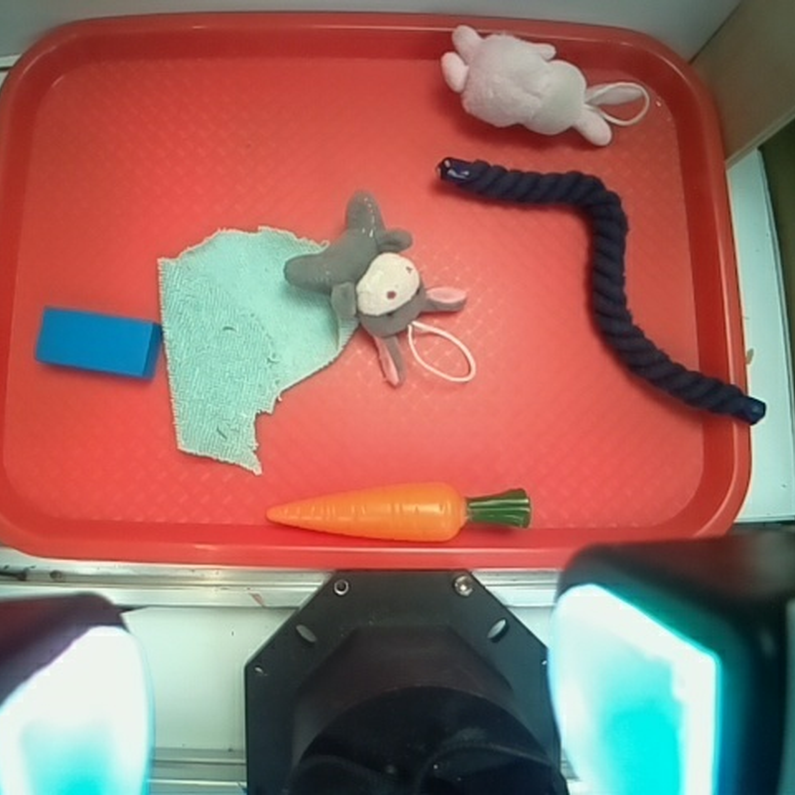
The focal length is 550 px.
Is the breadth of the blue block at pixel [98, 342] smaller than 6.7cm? Yep
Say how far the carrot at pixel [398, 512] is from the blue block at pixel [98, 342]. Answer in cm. 17.2cm
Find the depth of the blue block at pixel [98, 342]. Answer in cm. 27.3cm
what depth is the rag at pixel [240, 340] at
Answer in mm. 278mm
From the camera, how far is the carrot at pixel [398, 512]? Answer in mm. 255mm
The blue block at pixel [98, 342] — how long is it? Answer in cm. 6.4cm
